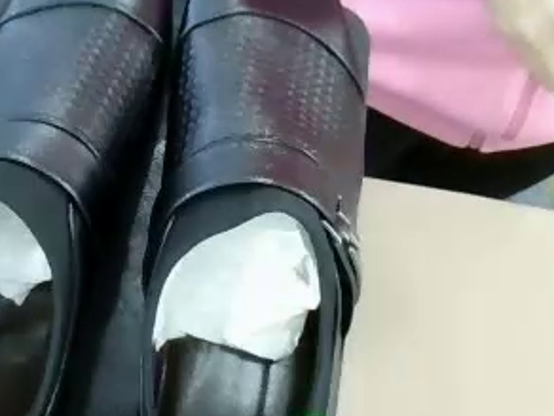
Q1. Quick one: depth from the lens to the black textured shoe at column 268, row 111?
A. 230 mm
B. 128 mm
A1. A

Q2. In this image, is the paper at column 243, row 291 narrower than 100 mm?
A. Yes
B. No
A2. A

